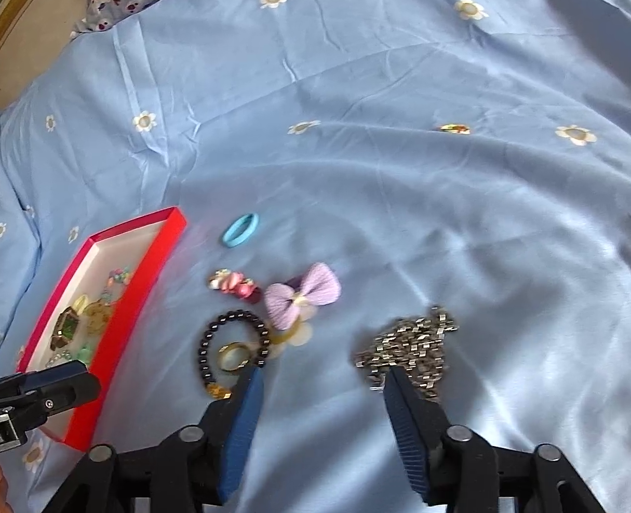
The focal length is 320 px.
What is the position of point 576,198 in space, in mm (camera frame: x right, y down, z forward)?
(179, -46, 164)

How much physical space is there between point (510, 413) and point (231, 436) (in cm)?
10.9

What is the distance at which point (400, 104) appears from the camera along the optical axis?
0.36 metres

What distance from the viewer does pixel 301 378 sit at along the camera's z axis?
0.537ft

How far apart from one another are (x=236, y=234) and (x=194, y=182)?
17.7 centimetres

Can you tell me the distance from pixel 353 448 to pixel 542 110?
0.39 meters

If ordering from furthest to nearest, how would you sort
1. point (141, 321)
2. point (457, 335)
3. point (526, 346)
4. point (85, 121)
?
1. point (85, 121)
2. point (141, 321)
3. point (457, 335)
4. point (526, 346)

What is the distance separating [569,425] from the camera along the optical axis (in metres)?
0.09

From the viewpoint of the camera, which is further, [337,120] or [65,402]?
[337,120]

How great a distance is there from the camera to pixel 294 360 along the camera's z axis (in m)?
0.17

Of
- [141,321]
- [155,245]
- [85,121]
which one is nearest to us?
[141,321]

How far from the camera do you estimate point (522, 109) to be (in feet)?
0.93

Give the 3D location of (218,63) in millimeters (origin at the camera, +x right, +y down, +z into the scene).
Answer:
(-171, -348, 475)

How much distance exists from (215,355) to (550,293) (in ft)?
0.68

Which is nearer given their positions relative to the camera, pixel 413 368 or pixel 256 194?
pixel 413 368

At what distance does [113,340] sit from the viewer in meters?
0.24

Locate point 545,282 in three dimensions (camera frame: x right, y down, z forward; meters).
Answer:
(0.123, 0.011, 0.139)

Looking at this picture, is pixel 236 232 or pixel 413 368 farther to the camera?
pixel 236 232

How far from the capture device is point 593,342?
0.10 meters

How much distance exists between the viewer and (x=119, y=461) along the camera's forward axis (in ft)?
0.19

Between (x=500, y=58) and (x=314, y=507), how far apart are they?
0.52 m

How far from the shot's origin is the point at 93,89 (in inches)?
18.76

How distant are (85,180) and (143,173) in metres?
0.19
